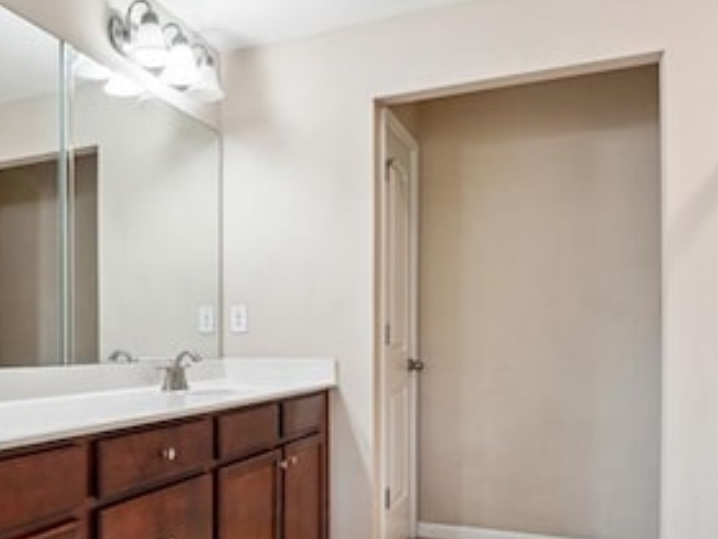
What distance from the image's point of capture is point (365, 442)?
286 cm

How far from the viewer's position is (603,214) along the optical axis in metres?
3.50

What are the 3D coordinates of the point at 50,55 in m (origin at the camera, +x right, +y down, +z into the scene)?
(-0.95, -0.66, 2.10)

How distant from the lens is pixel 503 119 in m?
3.62

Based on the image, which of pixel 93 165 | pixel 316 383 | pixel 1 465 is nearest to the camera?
pixel 1 465

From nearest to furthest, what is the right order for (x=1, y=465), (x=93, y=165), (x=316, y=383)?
1. (x=1, y=465)
2. (x=93, y=165)
3. (x=316, y=383)

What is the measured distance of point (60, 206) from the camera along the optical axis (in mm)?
2164

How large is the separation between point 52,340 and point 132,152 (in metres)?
0.78

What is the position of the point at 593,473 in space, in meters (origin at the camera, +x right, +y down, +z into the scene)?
(0.99, 0.91, 3.44)

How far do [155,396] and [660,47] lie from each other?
2.03 m

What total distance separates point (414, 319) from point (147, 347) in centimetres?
145

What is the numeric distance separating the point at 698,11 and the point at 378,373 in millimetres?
1590

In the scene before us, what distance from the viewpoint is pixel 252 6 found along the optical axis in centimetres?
277

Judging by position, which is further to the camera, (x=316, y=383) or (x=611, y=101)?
(x=611, y=101)

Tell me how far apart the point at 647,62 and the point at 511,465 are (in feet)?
5.78

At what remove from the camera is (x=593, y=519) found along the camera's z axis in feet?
11.2

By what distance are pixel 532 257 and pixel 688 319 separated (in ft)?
3.18

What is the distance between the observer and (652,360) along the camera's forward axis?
3.42 meters

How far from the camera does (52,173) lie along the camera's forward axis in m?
2.14

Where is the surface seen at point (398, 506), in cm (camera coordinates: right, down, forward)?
(16, 106, 326)

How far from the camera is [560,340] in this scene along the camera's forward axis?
351 cm
